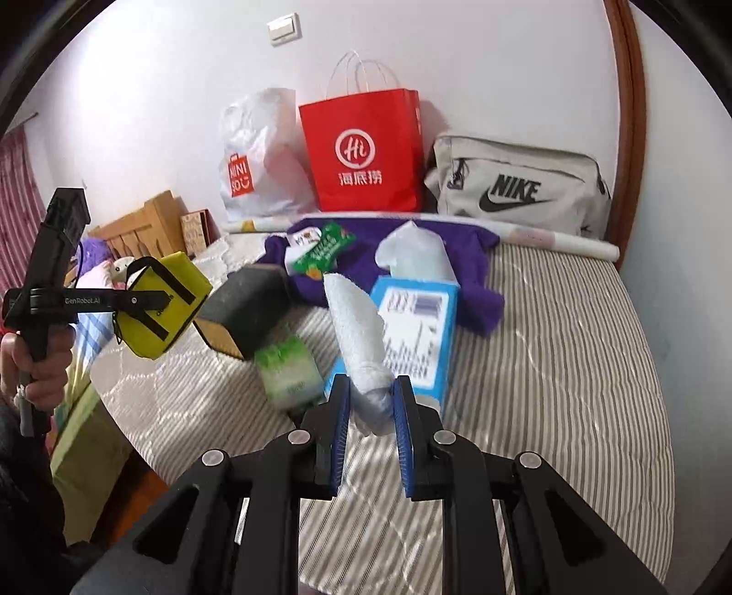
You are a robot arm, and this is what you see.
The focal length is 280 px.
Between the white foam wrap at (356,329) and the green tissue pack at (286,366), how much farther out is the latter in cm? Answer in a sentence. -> The gap is 13.8 cm.
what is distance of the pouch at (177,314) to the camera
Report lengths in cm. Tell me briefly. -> Maybe 23.6 cm.
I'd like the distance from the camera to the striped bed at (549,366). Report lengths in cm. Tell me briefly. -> Looks like 26.1 cm.
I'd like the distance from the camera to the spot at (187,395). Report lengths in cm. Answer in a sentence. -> The spot at (187,395) sits about 28.8 cm away.
